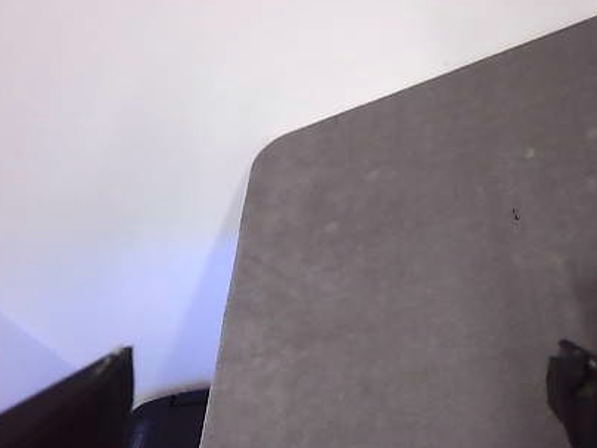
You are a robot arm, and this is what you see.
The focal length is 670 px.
between the table at (450, 260) and pixel (74, 342) which is further from camera
Pixel (74, 342) is the farther one.
So how far away from us is pixel (177, 192) in this picture? (Unit: inches) Round it.
About 41 inches.
Please estimate how far the table at (450, 260) lies from pixel (74, 342). (Unit: inches) Round it.
Just about 36 inches.
Please determine whether pixel (307, 100) is closer to the camera than pixel (134, 282). True or false?
True.
How far is pixel (355, 133) from where the picture was taken? (Unit: inches) Round it.
35 inches or so.
